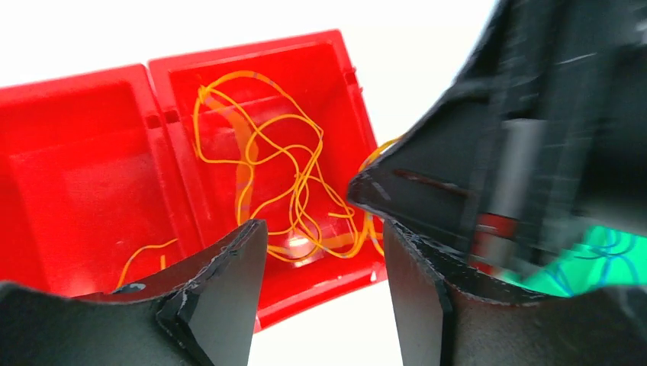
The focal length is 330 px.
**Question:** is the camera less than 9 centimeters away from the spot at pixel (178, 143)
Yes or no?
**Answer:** no

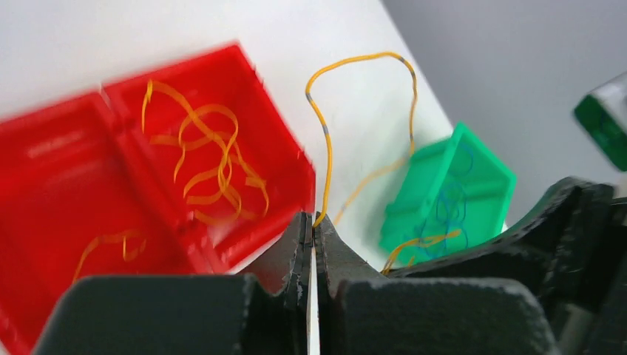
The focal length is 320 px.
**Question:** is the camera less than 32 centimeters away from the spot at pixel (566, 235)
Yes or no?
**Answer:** yes

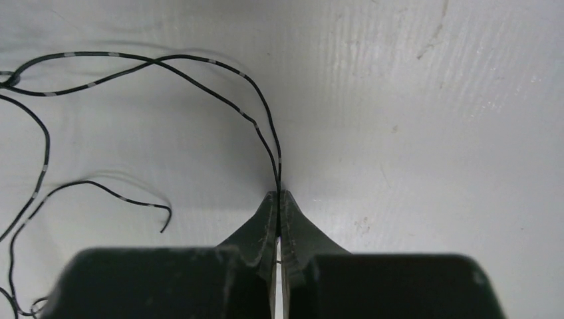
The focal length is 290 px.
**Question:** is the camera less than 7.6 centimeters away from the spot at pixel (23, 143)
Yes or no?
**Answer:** no

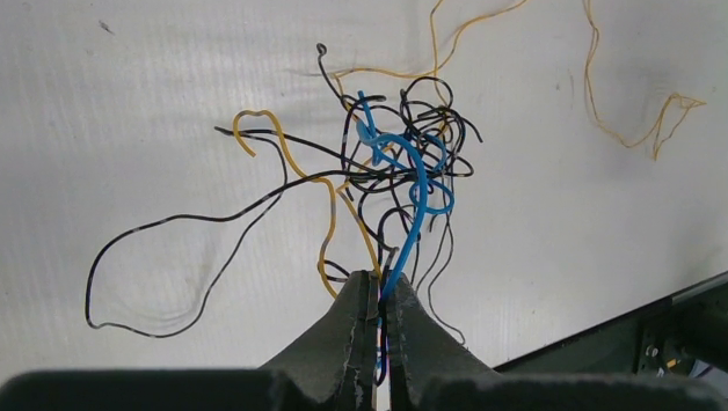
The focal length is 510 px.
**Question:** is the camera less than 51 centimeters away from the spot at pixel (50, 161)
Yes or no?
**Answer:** yes

